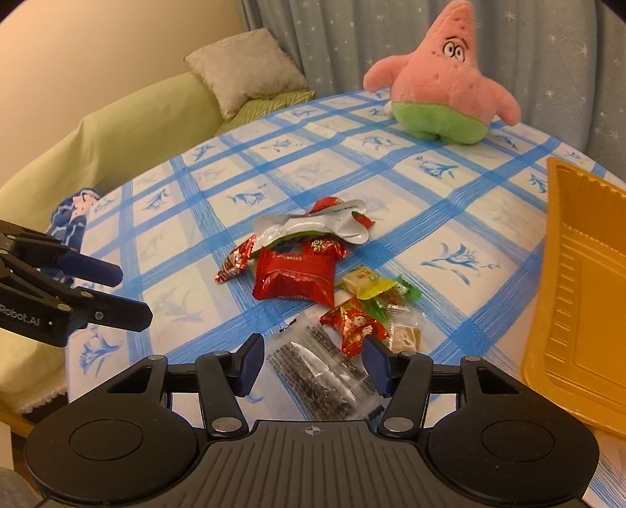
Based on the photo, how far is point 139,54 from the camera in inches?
38.95

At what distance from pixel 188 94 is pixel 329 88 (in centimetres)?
62.7

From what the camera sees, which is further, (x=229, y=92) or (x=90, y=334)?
(x=229, y=92)

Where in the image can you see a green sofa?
(117, 133)

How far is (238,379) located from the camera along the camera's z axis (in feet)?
0.29

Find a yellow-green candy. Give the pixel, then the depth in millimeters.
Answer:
(368,283), 216 millimeters

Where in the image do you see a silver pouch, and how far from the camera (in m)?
(313,227), 0.253 m

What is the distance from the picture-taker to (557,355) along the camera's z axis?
0.16m

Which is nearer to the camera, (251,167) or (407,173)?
(407,173)

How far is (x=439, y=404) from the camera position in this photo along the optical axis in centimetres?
15.9

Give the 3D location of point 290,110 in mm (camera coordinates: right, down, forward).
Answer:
(-48, -362, 594)

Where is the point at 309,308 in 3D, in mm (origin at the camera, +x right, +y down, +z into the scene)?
(-1, 30, 230)

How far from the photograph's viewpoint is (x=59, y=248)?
0.16m

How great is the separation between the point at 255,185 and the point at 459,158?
0.29 meters

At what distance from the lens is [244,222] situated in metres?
0.32

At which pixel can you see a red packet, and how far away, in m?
[295,279], 0.221 m

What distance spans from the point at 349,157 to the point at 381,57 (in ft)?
2.17

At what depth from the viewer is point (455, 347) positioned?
186 millimetres

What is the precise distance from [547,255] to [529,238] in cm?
11.9

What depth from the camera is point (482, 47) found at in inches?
18.84

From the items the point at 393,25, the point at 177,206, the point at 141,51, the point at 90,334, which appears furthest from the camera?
the point at 141,51

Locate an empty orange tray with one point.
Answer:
[579, 281]

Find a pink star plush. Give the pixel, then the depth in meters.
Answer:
(442, 82), 0.309 meters
